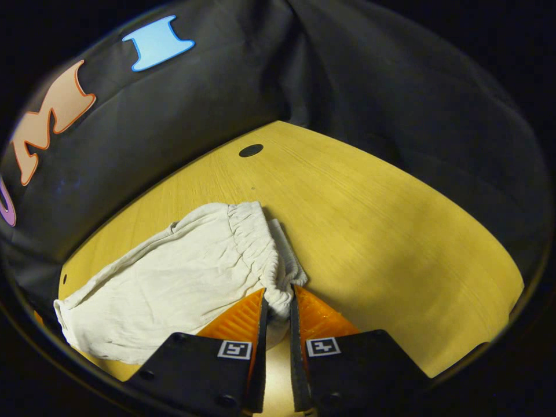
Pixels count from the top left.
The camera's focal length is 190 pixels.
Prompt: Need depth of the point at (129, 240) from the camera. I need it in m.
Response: 0.278 m

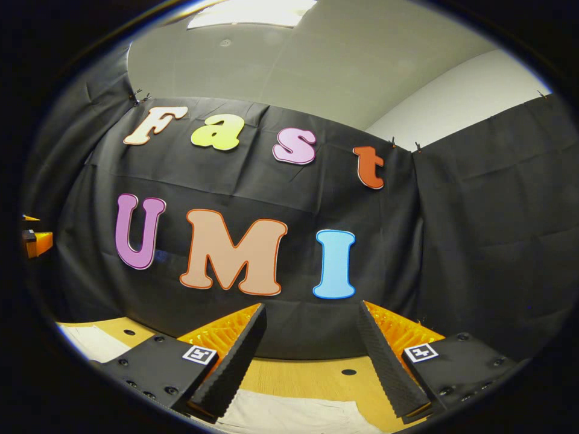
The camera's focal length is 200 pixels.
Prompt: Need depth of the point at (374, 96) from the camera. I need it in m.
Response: 1.445 m

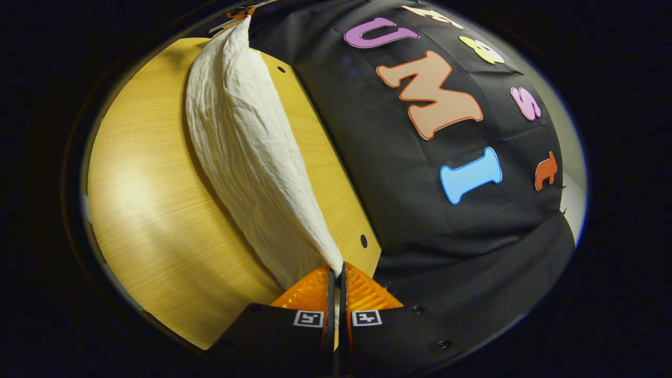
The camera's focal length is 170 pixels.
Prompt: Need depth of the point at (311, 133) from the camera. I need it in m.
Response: 0.555 m

